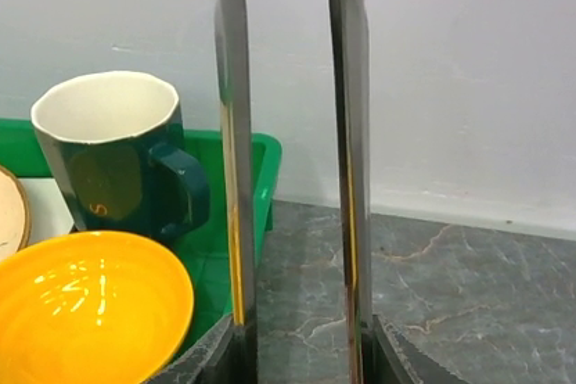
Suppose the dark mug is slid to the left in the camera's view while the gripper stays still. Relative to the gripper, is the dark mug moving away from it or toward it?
away from it
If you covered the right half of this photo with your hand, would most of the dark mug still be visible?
yes
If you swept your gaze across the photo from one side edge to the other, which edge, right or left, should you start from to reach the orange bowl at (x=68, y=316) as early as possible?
left
